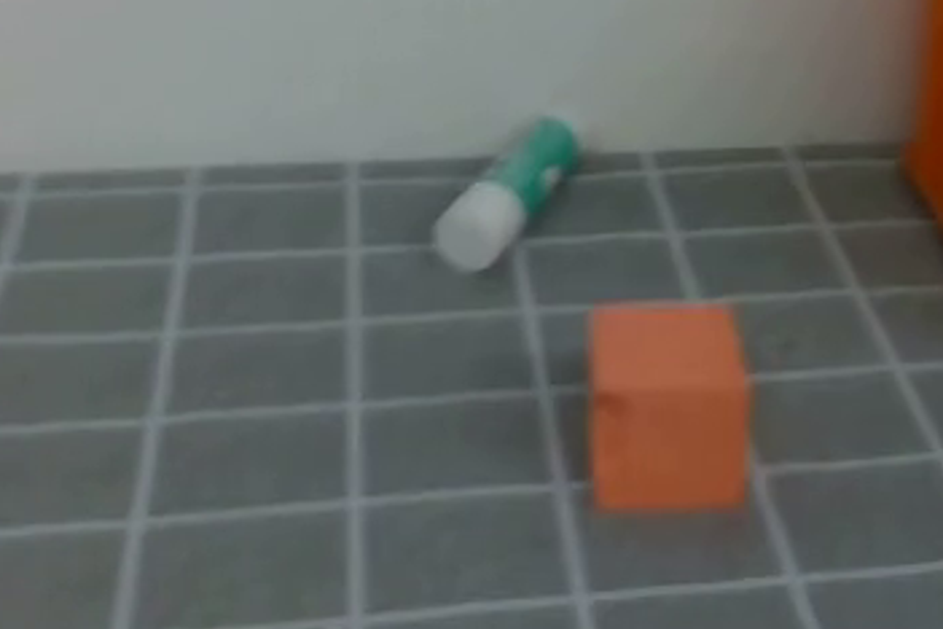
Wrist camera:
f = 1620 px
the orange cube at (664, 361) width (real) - 3.8 cm
